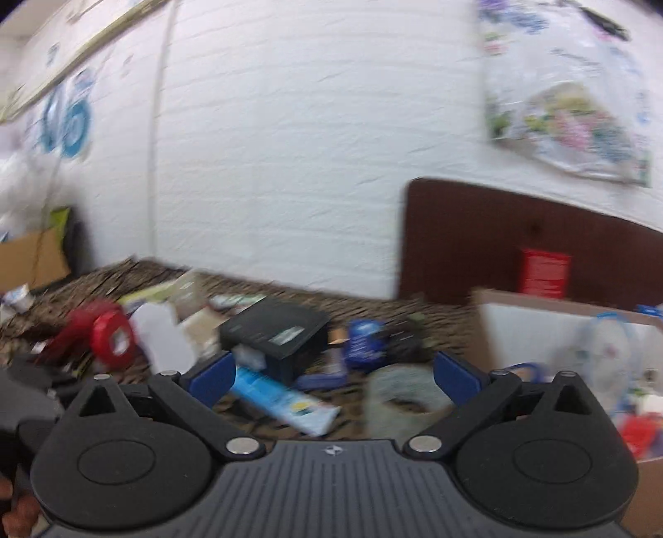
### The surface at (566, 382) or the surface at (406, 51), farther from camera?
the surface at (406, 51)

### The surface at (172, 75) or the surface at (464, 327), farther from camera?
the surface at (172, 75)

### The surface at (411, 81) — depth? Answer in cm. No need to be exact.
about 51 cm

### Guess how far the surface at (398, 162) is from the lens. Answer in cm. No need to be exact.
about 56 cm

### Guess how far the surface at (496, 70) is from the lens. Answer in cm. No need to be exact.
about 43 cm

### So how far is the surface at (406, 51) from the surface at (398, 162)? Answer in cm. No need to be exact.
about 25 cm

